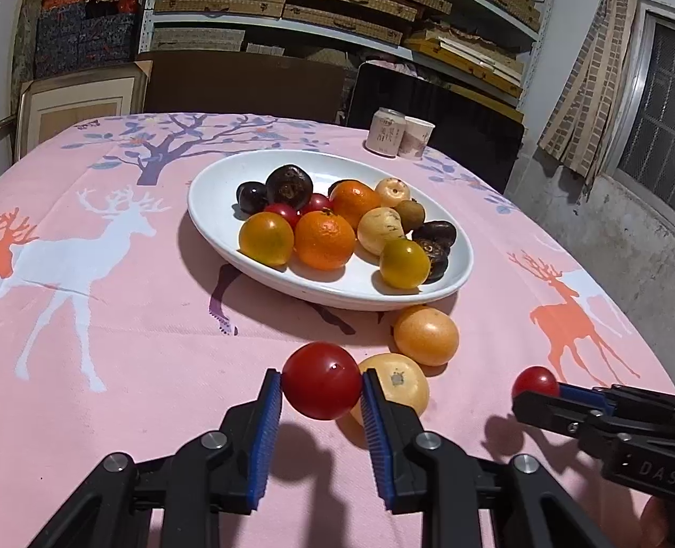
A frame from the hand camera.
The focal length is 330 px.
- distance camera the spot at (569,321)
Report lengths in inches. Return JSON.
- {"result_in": 12.0}
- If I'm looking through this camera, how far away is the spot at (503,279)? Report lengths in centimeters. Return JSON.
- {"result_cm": 33.2}
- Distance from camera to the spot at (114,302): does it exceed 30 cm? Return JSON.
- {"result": false}
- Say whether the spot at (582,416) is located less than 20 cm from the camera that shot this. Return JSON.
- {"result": true}
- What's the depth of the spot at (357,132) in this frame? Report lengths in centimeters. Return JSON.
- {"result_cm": 70.4}
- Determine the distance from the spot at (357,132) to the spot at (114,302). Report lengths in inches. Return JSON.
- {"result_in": 26.0}
